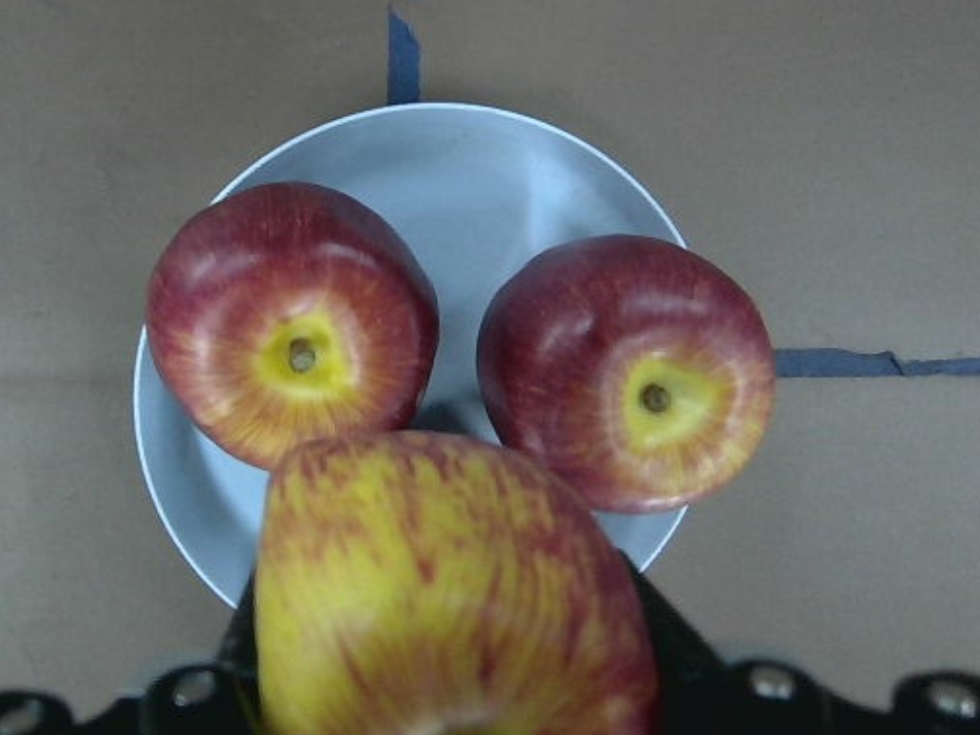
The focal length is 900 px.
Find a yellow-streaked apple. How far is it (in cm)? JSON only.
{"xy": [442, 590], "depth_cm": 10.5}
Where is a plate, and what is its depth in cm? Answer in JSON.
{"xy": [481, 185], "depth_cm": 28.3}
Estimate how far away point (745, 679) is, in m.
0.111
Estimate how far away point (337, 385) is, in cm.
22.5
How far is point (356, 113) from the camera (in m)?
0.282
